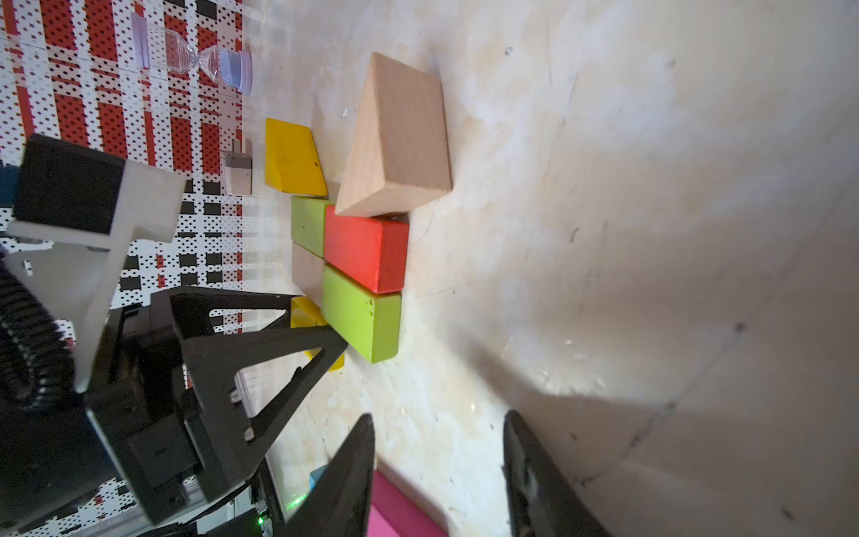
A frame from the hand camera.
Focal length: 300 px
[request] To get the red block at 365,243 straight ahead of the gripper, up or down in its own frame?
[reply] Up
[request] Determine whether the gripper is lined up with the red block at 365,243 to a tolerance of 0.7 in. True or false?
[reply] False
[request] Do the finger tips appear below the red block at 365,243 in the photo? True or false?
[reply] True
